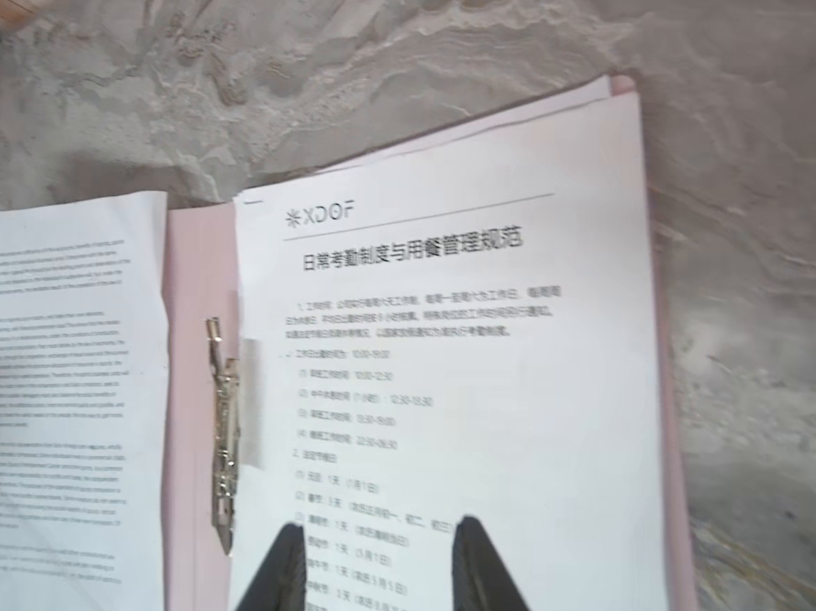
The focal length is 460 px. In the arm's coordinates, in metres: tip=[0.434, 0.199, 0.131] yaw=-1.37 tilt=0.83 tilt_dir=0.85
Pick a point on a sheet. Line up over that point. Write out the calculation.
Sheet: at (448, 276)
Going straight down, the gripper lands at: (517, 456)
Offset right in the picture: about -0.026 m
Offset up in the picture: about 0.072 m
Picture right, in the arm's axes = (cos(yaw), sin(yaw)) = (cos(-1.37), sin(-1.37)) = (0.199, -0.980)
Picture up, in the arm's axes = (-sin(yaw), cos(yaw)) = (0.980, 0.199)
Move = offset right * picture right + offset up * picture up = -0.026 * (0.199, -0.980) + 0.072 * (0.980, 0.199) = (0.065, 0.040) m
Goal = tip + move = (0.434, 0.199) + (0.065, 0.040) = (0.499, 0.239) m
Distance to move = sqrt(0.065^2 + 0.040^2) = 0.076 m
Lined up to begin with (within 0.02 m)? 0.076 >= 0.02, so no
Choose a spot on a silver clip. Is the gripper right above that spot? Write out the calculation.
Silver clip: at (222, 365)
Going straight down, the gripper lands at: (517, 456)
Offset right in the picture: about -0.173 m
Offset up in the picture: about 0.036 m
Picture right, in the arm's axes = (cos(yaw), sin(yaw)) = (cos(-1.37), sin(-1.37)) = (0.199, -0.980)
Picture up, in the arm's axes = (-sin(yaw), cos(yaw)) = (0.980, 0.199)
Move = offset right * picture right + offset up * picture up = -0.173 * (0.199, -0.980) + 0.036 * (0.980, 0.199) = (0.001, 0.177) m
Goal = tip + move = (0.434, 0.199) + (0.001, 0.177) = (0.435, 0.376) m
Distance to move = sqrt(0.001^2 + 0.177^2) = 0.177 m
Lined up (within 0.02 m)? 0.177 >= 0.02, so no
